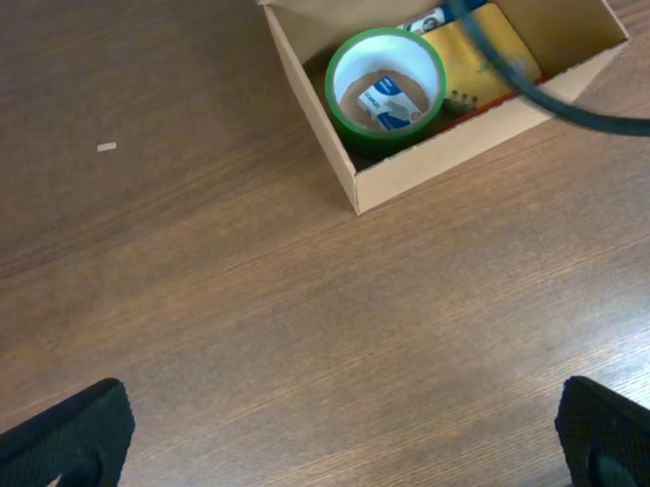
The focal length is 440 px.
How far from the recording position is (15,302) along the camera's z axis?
382mm

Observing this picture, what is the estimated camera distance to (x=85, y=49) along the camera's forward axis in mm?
415

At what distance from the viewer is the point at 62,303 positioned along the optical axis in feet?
1.238

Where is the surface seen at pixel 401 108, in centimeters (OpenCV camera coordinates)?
(6.3, -11.0, 35.5)

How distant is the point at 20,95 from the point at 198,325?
0.273 metres

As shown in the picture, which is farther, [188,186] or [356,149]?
[188,186]

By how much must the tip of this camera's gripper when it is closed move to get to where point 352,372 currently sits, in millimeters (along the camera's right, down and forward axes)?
(17, 67, 247)

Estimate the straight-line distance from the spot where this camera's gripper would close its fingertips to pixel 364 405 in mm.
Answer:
260

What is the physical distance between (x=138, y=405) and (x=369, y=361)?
18.7cm

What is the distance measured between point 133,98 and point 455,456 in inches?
15.89

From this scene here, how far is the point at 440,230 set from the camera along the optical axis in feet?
1.150

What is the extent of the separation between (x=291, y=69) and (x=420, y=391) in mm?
257

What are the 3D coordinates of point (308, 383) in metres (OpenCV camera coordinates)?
(-0.013, 0.110, 0.344)

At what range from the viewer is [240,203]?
14.71 inches

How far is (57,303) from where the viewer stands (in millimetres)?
378

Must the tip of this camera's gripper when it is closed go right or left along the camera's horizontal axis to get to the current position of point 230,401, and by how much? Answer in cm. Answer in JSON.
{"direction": "left", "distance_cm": 7.8}

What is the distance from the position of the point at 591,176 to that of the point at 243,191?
286 mm

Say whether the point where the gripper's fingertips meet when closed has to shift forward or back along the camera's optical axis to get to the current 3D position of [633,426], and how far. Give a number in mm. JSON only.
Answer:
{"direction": "back", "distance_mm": 26}

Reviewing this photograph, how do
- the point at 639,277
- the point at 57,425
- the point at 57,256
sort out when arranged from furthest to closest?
the point at 57,256 > the point at 639,277 > the point at 57,425

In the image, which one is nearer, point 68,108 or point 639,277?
point 639,277

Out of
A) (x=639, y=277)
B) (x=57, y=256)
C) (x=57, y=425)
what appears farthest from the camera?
(x=57, y=256)

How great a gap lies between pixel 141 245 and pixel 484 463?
323 millimetres

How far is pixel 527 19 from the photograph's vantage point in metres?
0.339

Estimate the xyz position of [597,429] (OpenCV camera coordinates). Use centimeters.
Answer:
(5.1, 3.5, 7.9)

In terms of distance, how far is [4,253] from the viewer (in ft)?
1.282

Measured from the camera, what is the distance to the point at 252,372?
351 millimetres

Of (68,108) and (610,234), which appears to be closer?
(610,234)
